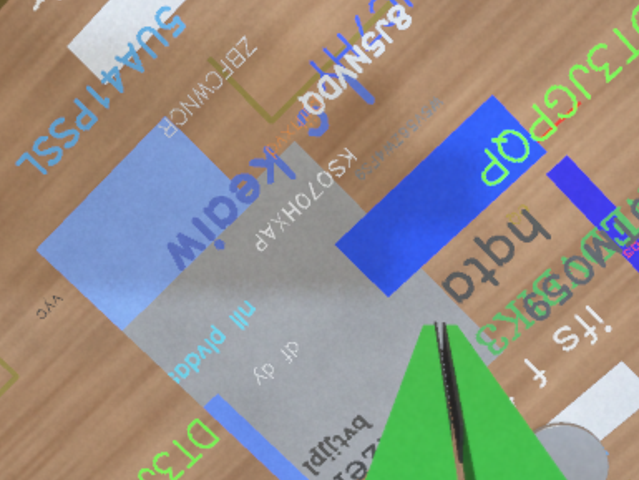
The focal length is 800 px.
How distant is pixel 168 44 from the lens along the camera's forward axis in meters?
0.199

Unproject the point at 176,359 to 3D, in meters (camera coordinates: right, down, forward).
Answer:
(-0.038, 0.032, 0.219)

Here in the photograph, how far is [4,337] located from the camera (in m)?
0.221

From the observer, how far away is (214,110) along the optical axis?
0.202 meters

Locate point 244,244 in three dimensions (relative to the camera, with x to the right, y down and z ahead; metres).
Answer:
(-0.019, 0.001, 0.210)

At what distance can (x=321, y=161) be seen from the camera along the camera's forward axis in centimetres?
20.3

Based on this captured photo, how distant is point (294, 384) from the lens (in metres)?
0.218

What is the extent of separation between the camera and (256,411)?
0.724ft

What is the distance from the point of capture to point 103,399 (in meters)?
0.223

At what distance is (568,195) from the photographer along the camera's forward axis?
0.201 meters

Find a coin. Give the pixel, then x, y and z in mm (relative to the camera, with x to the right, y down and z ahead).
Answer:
[576, 455], at (69, 57, 215)
